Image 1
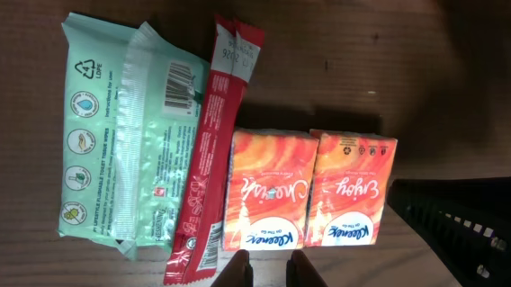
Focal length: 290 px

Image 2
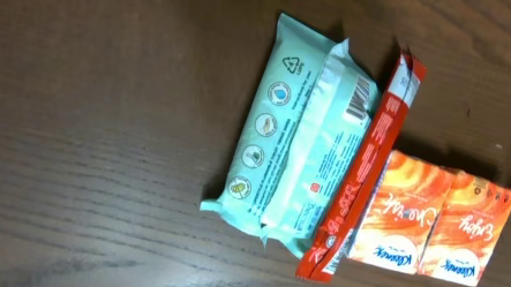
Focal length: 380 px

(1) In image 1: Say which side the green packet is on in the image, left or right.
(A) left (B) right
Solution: A
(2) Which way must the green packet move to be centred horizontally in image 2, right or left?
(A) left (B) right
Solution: A
